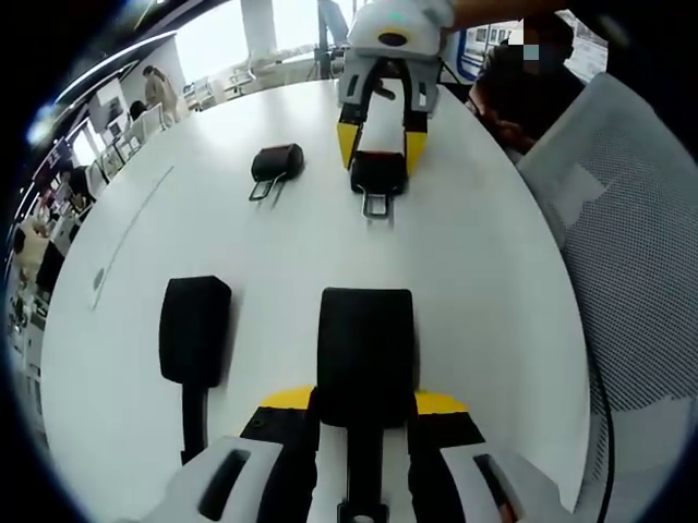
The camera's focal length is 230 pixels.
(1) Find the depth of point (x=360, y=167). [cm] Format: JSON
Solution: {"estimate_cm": 18.7}
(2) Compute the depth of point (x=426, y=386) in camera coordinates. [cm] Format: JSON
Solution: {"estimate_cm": 12.5}
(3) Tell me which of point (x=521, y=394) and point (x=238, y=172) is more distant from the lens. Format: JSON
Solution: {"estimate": "point (x=238, y=172)"}
